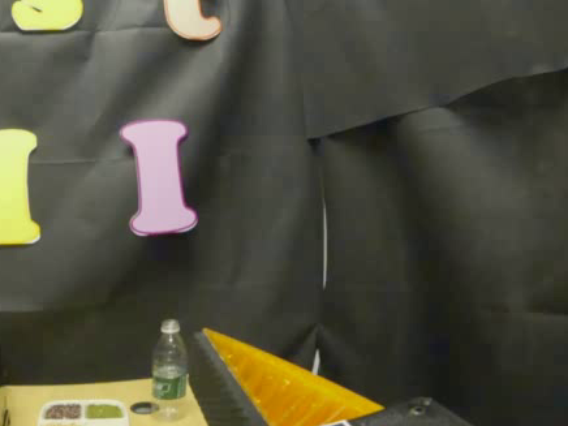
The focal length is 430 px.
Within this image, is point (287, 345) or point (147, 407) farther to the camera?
point (287, 345)

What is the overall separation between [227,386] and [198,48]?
3.583ft

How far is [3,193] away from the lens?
30.34 inches

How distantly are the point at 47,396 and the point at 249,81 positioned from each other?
101.8 centimetres

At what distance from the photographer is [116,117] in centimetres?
91.9

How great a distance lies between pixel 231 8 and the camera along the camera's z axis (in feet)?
3.596

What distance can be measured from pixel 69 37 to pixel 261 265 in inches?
32.40

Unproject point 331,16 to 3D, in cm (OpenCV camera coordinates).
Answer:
(18.3, -57.1, 103.4)

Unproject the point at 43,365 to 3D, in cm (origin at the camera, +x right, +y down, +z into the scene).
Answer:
(-50.5, 42.0, 79.5)

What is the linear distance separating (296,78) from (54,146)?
2.329ft

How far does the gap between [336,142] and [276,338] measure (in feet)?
1.918

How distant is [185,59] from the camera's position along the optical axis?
1022 mm

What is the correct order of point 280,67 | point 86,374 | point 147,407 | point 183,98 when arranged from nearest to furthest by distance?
1. point 147,407
2. point 86,374
3. point 183,98
4. point 280,67

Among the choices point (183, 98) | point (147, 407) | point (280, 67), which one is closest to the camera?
point (147, 407)

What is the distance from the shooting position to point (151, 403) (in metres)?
0.753

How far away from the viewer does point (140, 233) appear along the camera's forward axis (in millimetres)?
927

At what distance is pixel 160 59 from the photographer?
0.983 m

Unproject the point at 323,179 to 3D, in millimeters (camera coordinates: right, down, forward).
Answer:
(111, -98, 1141)

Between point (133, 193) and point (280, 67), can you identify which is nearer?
point (133, 193)

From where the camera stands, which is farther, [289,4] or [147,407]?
[289,4]

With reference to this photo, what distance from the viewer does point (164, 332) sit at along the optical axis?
0.685 metres

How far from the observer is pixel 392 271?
0.953 m

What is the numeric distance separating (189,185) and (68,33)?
1.781ft
